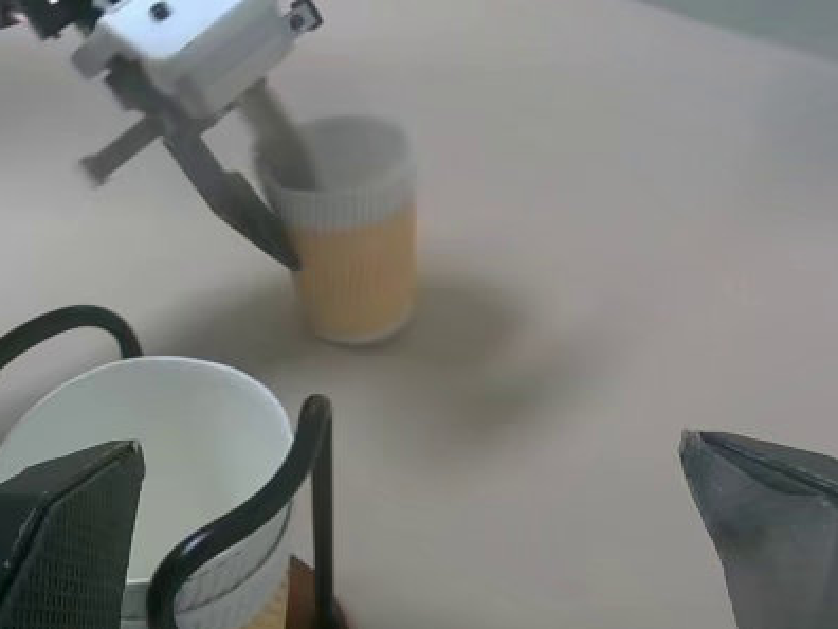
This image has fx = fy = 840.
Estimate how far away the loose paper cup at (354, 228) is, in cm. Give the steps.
True span ~ 5.5 cm
Endpoints: (294, 245), (416, 211)
Apparent span = sqrt((416 - 294)**2 + (245 - 211)**2) = 127 px
Depth = focal length * true span / apparent span = 840 * 5.5 / 127 = 36.4 cm
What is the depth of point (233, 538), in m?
0.180
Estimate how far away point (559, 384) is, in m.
0.397
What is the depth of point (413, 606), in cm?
30.3
